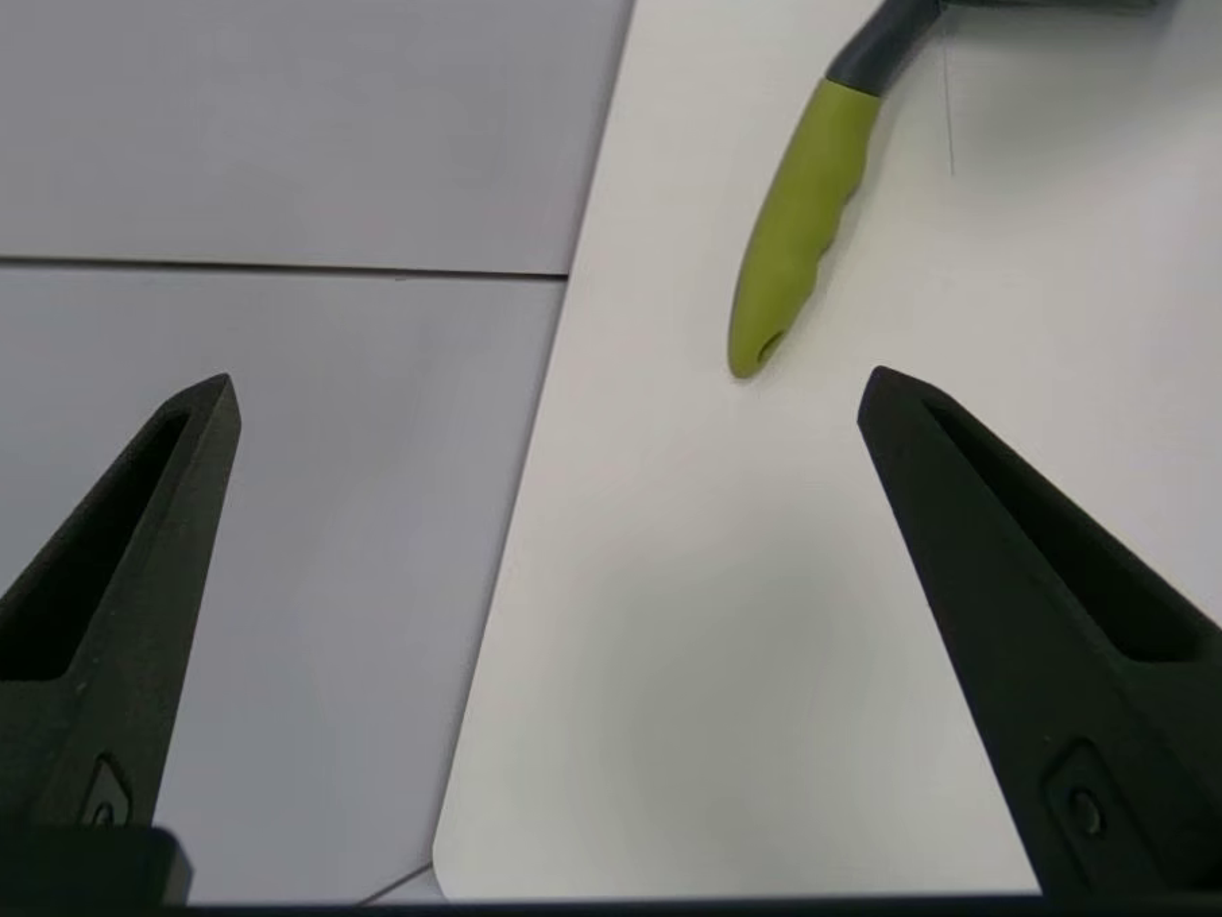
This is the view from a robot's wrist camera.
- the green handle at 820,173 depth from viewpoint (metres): 0.32
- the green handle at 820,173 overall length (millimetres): 115
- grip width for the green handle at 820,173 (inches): 1
